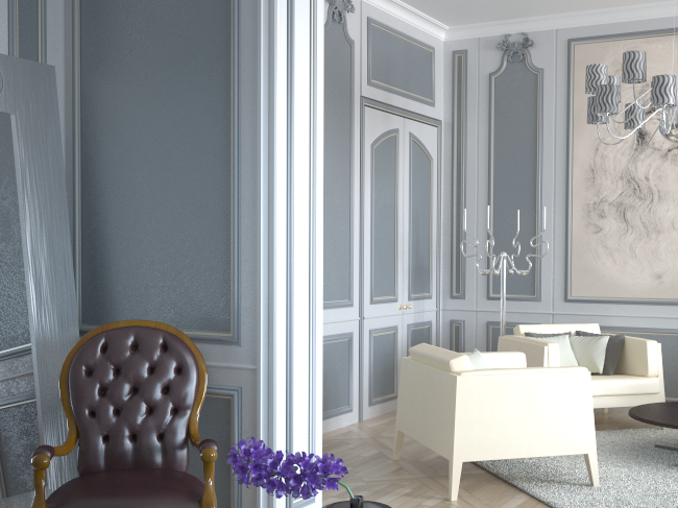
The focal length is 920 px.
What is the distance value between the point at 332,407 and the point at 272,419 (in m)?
2.32

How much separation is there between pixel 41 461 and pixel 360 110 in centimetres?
357

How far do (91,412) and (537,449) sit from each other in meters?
1.96

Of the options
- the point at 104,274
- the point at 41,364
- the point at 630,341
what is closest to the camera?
the point at 41,364

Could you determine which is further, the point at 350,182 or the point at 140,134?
the point at 350,182

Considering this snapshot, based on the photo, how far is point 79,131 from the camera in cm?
376

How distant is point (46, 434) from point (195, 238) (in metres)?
0.90

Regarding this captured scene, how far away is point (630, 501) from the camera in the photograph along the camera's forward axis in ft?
12.7

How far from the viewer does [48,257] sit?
3.55 meters

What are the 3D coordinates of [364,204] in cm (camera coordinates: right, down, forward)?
(17, -31, 592)

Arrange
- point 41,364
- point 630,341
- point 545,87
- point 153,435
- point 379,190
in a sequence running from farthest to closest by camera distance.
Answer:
point 545,87, point 379,190, point 630,341, point 41,364, point 153,435

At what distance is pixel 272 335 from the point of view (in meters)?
3.30

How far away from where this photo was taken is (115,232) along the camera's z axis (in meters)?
3.67

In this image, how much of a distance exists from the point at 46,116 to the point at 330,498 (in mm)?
1963

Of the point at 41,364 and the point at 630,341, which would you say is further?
the point at 630,341

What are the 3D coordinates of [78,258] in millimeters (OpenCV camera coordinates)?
(-1034, 18, 3761)

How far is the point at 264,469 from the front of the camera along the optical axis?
2240 mm

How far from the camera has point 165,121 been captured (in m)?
3.54

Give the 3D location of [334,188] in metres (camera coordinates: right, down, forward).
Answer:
(-0.03, -0.39, 5.60)

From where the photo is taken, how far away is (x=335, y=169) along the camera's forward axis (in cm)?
561

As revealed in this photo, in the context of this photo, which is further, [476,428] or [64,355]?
[476,428]

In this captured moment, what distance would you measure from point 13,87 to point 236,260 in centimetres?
105

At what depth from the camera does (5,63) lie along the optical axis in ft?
11.4
